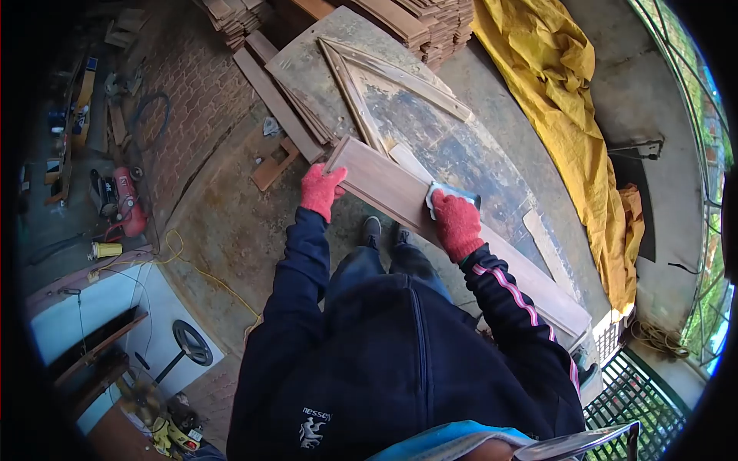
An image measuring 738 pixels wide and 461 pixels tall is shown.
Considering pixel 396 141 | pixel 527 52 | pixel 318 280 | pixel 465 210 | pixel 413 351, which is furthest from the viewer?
pixel 527 52

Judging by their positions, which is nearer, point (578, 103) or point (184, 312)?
point (578, 103)

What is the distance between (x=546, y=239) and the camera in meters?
0.530

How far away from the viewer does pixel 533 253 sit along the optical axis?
0.540m

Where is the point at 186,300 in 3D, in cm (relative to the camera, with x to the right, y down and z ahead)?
(-142.7, 55.1, 123.5)

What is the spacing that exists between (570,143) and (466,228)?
1381 millimetres

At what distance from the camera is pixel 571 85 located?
86.5cm

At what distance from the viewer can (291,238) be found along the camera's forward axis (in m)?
0.385

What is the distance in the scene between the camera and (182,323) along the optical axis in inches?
47.82

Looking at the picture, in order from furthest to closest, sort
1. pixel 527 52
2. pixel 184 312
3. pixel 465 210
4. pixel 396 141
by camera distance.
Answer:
pixel 184 312 → pixel 527 52 → pixel 396 141 → pixel 465 210

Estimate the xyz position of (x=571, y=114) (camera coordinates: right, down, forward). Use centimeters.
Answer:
(117.6, -68.2, 97.9)

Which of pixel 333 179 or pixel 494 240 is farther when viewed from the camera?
pixel 494 240

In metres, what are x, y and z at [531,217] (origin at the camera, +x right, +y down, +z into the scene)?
(0.386, -0.020, 0.519)

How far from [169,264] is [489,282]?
1955 millimetres

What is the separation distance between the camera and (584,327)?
24.02 inches

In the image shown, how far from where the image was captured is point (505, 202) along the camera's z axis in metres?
0.514

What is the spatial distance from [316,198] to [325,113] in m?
0.208

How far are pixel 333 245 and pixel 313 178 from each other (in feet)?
2.827

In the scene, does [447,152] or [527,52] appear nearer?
[447,152]

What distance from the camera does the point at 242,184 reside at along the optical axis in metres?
1.196

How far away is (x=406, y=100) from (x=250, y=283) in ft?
4.479

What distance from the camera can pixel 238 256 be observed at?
1252 millimetres

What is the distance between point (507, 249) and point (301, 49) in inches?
27.84
